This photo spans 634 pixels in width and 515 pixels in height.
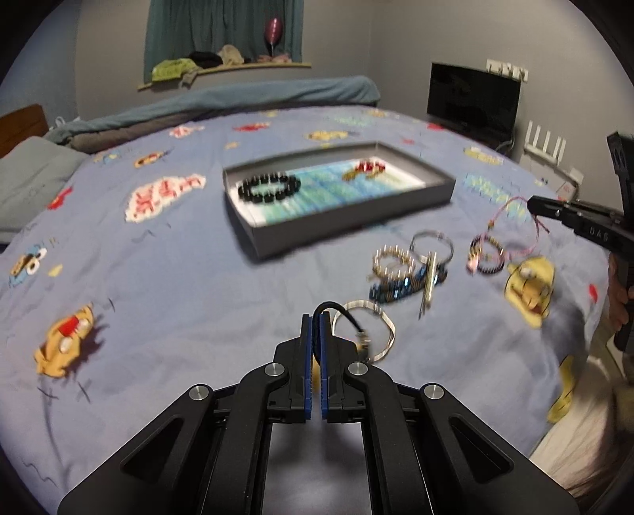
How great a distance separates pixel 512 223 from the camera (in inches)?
11.29

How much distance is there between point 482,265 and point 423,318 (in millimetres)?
105

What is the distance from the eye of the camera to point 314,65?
1.825 meters

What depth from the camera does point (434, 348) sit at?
0.155 m

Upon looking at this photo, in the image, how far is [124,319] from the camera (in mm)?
162

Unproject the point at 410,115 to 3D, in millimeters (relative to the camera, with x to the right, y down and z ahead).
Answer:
(807, -1261, 1730)

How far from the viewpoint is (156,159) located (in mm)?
497

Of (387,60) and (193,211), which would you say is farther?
(387,60)

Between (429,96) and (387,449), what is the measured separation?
6.636 feet

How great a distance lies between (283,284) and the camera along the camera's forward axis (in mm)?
204

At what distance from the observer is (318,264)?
0.723ft

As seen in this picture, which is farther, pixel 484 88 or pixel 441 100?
pixel 441 100

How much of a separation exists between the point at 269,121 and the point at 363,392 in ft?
2.971

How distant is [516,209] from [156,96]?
97.10 inches

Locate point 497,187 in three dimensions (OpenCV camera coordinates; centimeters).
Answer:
(37.2, -15.1, 38.4)

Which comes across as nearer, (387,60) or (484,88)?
(484,88)

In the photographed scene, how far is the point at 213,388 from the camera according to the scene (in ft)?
0.427

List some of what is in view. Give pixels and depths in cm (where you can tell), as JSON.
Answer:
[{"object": "silver bangle", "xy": [380, 329]}, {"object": "black hair tie", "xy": [341, 313]}, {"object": "silver ring", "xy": [412, 269]}, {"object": "black bead bracelet", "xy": [270, 187]}, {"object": "grey tray", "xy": [349, 222], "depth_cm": 24.9}]
